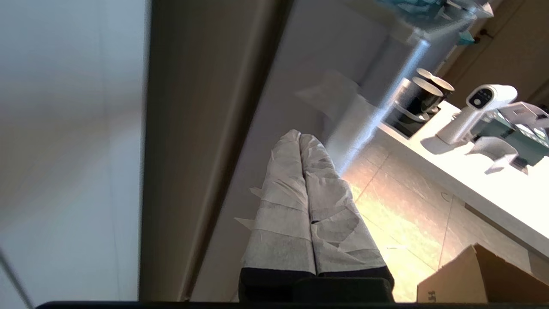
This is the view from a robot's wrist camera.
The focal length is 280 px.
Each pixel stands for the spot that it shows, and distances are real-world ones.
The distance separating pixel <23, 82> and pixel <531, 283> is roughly 148.4 cm.
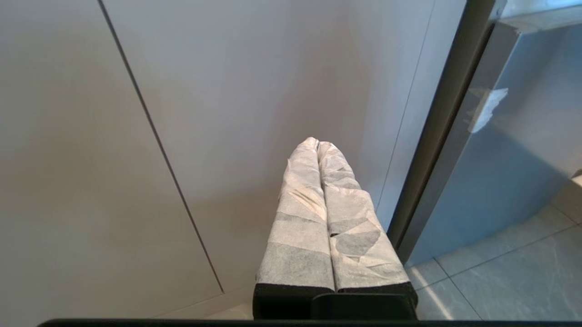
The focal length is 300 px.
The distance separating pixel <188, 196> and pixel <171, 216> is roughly 5.8 cm.
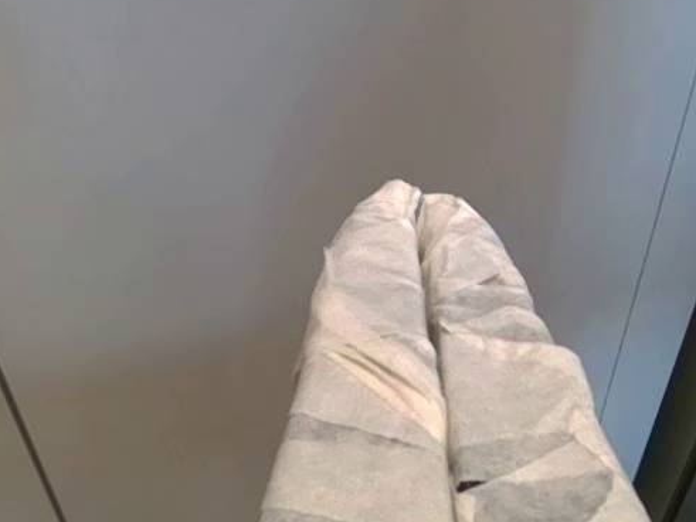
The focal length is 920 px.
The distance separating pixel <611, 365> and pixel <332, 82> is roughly 42.1 cm.
